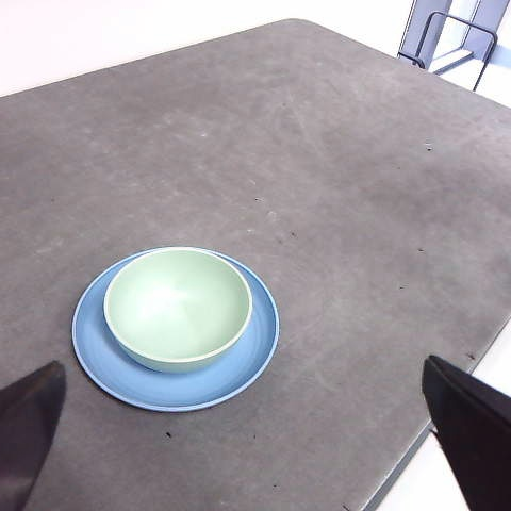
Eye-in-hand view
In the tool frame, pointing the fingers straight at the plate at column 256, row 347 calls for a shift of 0.8 centimetres right and 18.4 centimetres down.
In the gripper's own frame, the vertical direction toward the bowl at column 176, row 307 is down.
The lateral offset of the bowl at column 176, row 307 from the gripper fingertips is 7.6 centimetres left.
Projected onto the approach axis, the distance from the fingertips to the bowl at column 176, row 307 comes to 35.9 centimetres.
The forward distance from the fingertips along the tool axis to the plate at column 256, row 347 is 31.5 centimetres.
